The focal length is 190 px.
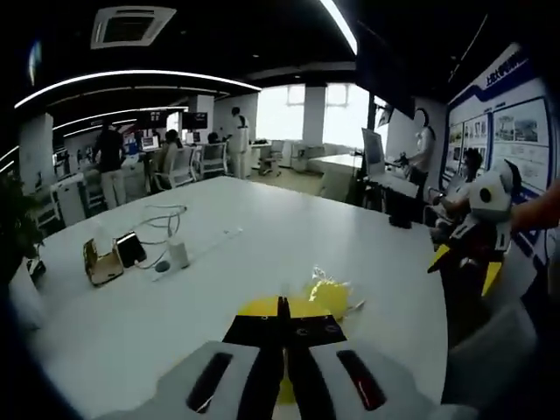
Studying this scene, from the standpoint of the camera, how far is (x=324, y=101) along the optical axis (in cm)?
427.0

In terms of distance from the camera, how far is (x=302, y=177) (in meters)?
4.630

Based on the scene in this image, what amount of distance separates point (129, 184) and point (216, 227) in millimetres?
2660

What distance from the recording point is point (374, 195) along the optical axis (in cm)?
209.0

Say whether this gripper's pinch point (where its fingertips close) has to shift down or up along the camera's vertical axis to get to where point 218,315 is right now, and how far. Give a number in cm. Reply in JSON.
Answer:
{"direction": "down", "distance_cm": 12.7}

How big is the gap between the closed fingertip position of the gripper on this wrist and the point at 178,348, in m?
0.228

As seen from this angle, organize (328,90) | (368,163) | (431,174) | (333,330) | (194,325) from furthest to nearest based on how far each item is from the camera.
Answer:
(328,90), (431,174), (368,163), (194,325), (333,330)

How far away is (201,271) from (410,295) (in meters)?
0.460

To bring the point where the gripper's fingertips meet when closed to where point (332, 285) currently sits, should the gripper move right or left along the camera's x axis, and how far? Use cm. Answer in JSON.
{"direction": "right", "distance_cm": 8.7}

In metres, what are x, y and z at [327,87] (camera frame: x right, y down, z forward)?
(1.183, -3.281, 4.096)

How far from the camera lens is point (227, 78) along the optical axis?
3938 millimetres

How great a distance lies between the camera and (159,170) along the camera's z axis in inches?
87.76

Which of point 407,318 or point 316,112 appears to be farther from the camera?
point 316,112

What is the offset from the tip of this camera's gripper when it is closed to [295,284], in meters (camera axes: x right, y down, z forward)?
(0.026, 0.099, 0.224)

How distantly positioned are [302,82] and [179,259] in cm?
553.9

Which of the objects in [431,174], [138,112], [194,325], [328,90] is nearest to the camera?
[194,325]

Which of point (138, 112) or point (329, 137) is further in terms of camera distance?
point (329, 137)

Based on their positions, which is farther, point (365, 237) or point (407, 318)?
point (365, 237)

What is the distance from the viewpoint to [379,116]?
63.40 inches

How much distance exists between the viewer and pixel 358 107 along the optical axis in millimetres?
3881

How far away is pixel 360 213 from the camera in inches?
27.79

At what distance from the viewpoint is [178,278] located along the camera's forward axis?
0.325 m

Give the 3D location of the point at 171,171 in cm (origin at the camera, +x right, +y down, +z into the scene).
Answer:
(-153.1, -52.1, 216.8)

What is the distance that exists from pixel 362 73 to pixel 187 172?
2564mm

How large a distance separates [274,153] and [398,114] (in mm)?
3352

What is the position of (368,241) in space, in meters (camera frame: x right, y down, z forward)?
(0.253, 0.095, 0.505)

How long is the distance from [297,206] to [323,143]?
4.417 m
